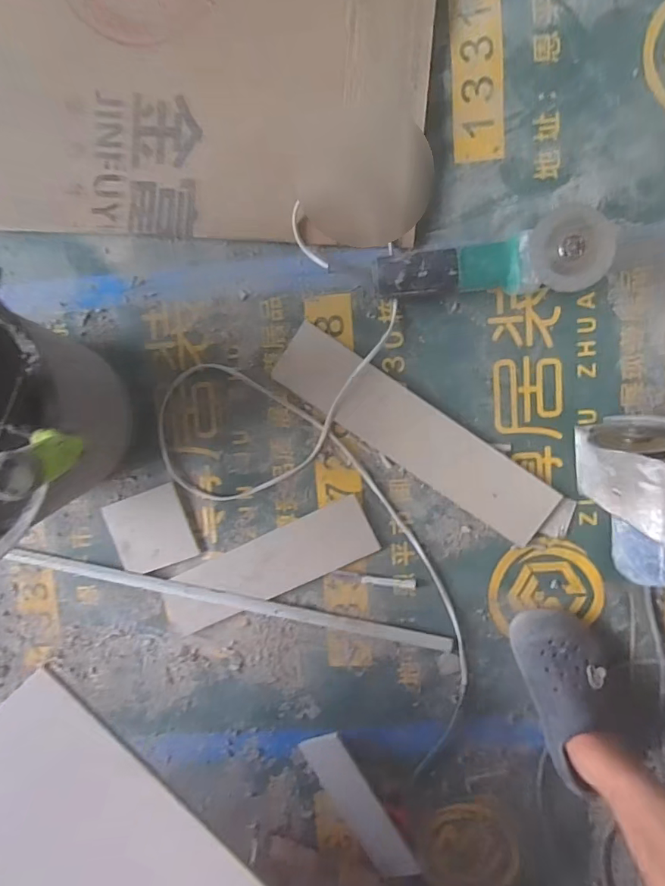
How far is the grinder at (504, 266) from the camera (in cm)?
58.6
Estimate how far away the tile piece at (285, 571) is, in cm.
70.2
